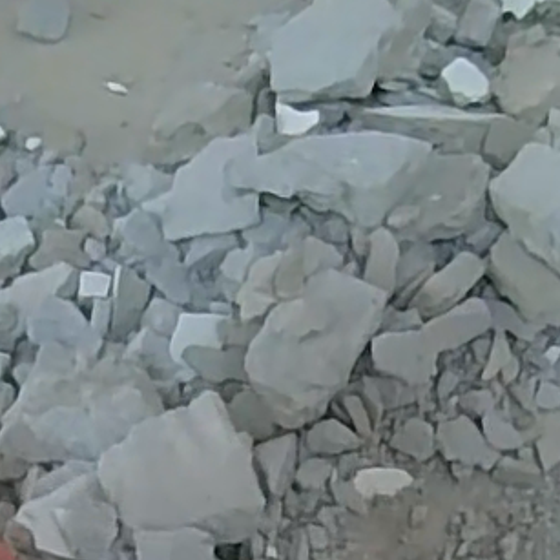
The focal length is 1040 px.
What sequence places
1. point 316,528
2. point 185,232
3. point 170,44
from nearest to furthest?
point 316,528 < point 185,232 < point 170,44

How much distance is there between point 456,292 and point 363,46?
185mm

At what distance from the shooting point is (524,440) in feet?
1.96

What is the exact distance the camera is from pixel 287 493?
575mm

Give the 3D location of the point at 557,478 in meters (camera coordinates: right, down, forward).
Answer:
(0.160, 0.114, 0.585)

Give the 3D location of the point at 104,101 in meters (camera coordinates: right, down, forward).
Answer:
(-0.132, -0.134, 0.797)

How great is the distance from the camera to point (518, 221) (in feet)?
1.99

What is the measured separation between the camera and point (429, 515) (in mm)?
579

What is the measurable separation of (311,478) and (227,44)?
0.39 m

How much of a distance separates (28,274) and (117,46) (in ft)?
0.78

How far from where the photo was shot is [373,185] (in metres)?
0.61

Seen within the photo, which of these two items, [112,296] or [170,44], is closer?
[112,296]

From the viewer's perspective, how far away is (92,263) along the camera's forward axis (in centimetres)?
68.9

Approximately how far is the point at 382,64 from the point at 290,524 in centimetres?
32.0

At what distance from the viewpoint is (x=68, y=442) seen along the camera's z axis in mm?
580

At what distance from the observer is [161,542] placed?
1.669 ft

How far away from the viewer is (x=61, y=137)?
769 mm

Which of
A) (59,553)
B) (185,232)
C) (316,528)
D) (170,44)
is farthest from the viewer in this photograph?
(170,44)

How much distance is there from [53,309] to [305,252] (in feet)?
0.54

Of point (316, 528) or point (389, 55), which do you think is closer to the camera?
point (316, 528)

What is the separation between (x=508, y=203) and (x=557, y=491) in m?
0.17

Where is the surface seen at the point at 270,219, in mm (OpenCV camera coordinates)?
(-6, -37, 653)

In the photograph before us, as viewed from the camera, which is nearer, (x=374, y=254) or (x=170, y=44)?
(x=374, y=254)
